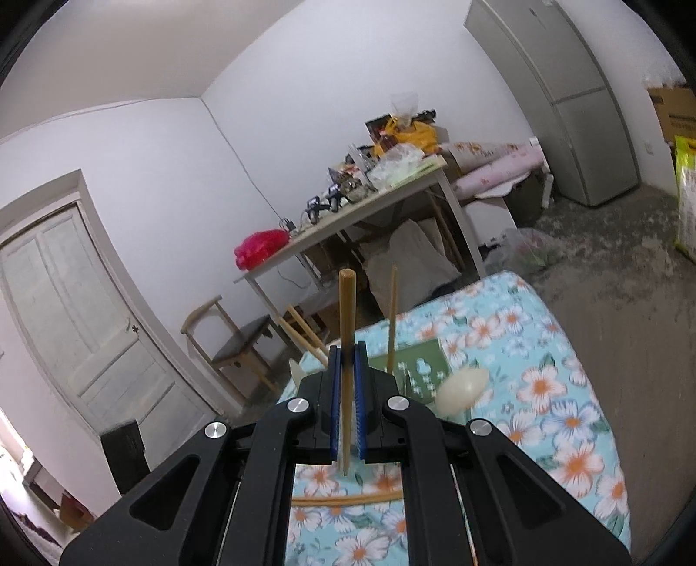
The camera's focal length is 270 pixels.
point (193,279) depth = 1.68 meters
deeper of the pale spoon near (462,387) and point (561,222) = Point (561,222)
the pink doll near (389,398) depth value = Not in view
